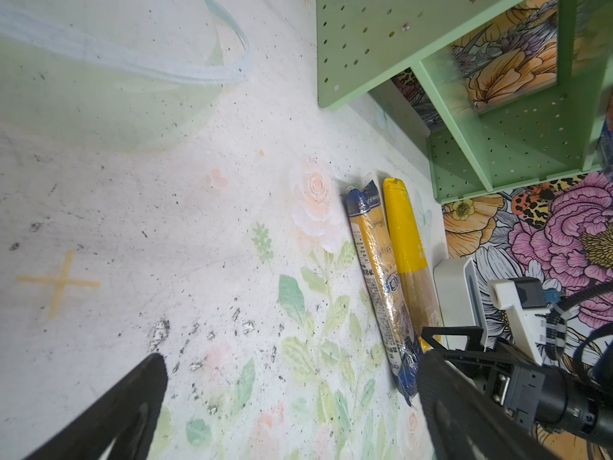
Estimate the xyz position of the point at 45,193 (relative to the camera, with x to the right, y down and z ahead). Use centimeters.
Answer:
(-13.8, -1.8, 12.8)

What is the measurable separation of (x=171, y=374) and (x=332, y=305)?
17.8 cm

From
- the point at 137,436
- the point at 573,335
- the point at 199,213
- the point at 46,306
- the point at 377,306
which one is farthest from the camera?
the point at 573,335

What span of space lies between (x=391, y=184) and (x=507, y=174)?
364mm

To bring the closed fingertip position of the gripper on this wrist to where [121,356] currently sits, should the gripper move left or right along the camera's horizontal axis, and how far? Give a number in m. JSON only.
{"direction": "left", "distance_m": 0.101}

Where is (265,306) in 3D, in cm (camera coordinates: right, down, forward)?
(-3.7, 6.2, 22.8)

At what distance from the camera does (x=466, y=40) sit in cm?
54.1

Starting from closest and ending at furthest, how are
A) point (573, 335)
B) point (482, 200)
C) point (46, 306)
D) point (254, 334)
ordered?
point (46, 306) < point (254, 334) < point (573, 335) < point (482, 200)

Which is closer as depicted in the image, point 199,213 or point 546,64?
point 199,213

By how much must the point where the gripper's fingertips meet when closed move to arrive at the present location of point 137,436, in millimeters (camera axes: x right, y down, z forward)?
(-46, 11, -17)

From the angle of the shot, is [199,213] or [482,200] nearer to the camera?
[199,213]

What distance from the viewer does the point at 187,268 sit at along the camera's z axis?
7.09 inches

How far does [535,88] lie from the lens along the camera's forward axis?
0.604 metres

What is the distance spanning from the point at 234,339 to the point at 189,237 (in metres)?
0.081

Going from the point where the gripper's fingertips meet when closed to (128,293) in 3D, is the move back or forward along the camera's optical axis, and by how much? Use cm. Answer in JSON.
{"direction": "forward", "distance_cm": 5.6}

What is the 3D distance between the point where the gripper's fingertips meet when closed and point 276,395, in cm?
15.4

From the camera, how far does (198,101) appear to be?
20.5 cm

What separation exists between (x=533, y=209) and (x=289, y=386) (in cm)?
75.4

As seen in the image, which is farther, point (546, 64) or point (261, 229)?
point (546, 64)

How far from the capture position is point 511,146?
616 millimetres

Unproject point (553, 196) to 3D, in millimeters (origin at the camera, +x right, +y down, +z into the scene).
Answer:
(598, -77, 657)

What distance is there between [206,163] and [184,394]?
0.508 ft

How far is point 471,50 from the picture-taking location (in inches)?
22.17

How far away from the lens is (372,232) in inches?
13.40

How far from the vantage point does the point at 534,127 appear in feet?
1.951

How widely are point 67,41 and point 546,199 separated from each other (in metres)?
0.899

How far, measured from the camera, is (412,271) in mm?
431
